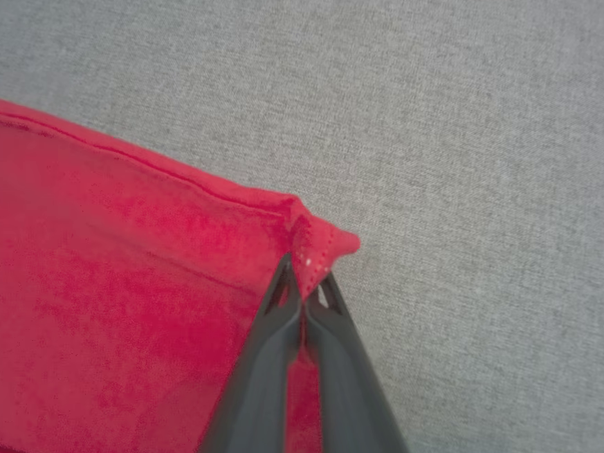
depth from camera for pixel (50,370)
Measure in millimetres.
Approximately 128 mm.

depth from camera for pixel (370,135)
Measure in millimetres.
Approximately 158 mm.

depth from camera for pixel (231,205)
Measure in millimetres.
Approximately 143 mm.

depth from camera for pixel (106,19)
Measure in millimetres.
Approximately 169 mm.

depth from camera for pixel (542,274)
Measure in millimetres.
Approximately 148 mm.

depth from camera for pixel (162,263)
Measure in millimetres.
Approximately 139 mm.

